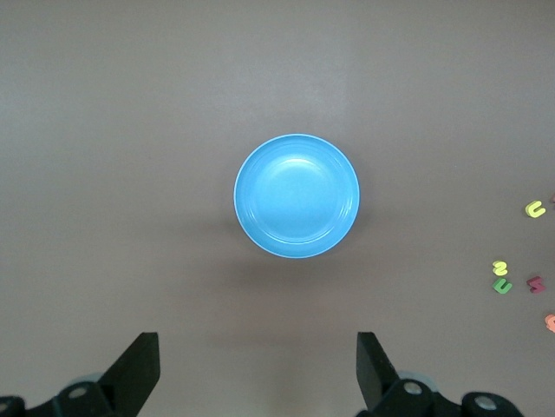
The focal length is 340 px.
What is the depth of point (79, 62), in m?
0.518
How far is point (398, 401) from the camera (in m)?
0.099
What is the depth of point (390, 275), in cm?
57.3
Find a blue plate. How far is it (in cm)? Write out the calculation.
Position in the image: (297, 195)
Opposite edges: (233, 196), (360, 196)
Size in the image = 360 - 233 = 127 px
Actual size ≈ 19.8 cm
Distance = focal length × actual size / size in the image = 340 × 19.8 / 127 = 53.0 cm
